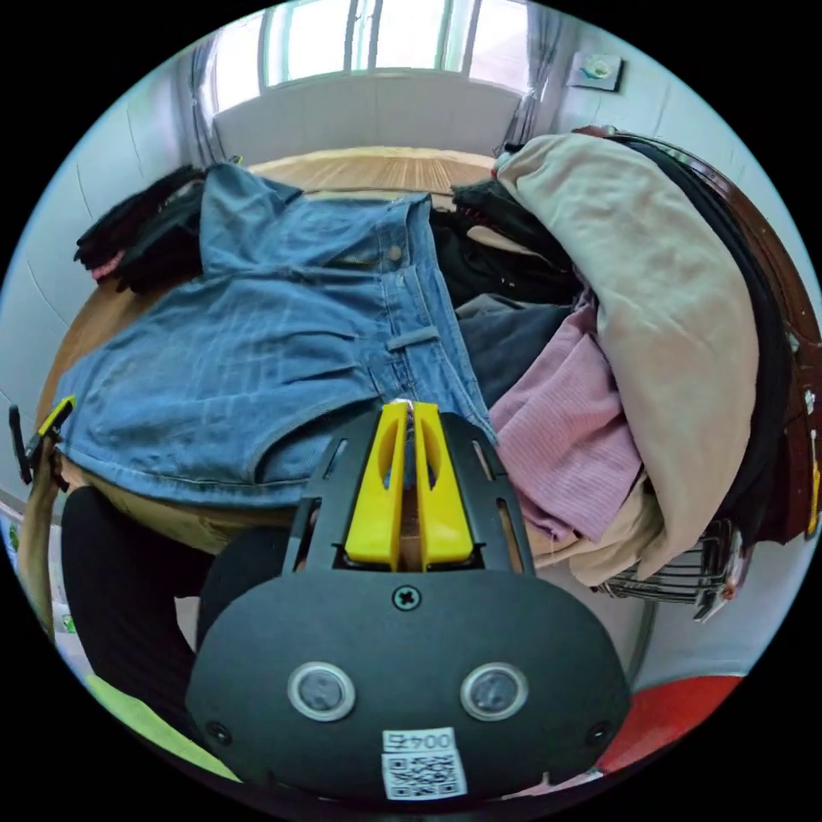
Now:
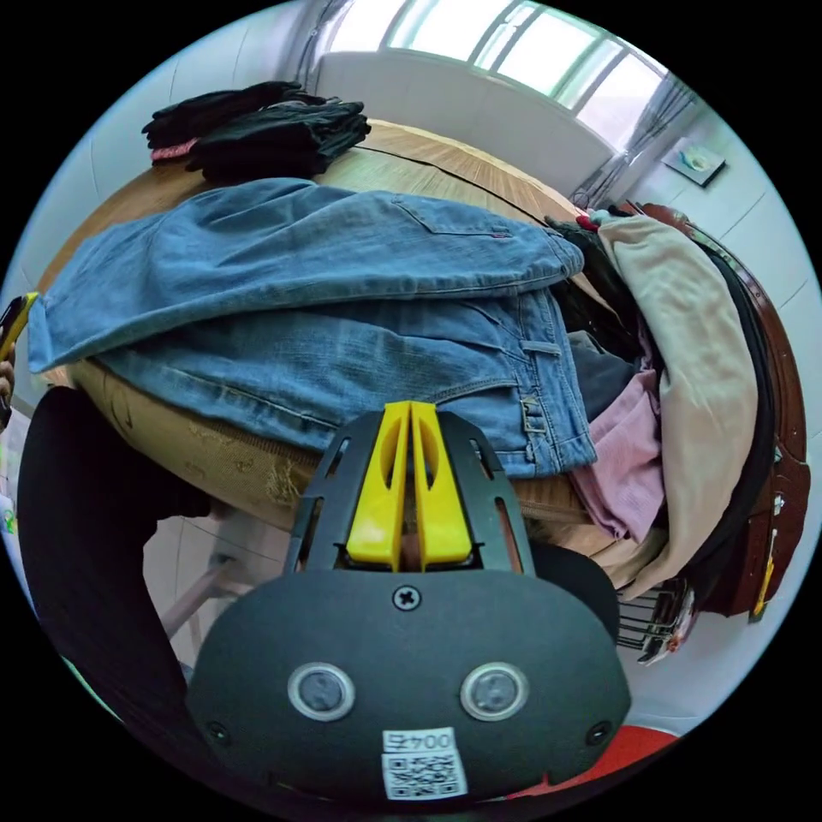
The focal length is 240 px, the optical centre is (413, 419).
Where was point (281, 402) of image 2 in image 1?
[188, 478]
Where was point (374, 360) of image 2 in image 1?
[231, 426]
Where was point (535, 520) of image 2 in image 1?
hidden
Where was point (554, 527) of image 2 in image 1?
hidden
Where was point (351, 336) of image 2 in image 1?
[215, 412]
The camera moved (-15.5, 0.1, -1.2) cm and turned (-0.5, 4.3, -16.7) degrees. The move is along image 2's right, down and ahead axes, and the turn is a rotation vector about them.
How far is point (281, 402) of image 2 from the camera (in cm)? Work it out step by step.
Same point in image 1: (188, 478)
Lens distortion: too large to triangulate
Depth ~ 17.9 cm
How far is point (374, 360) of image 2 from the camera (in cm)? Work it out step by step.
Same point in image 1: (231, 426)
Lens distortion: too large to triangulate
Depth ~ 19.6 cm
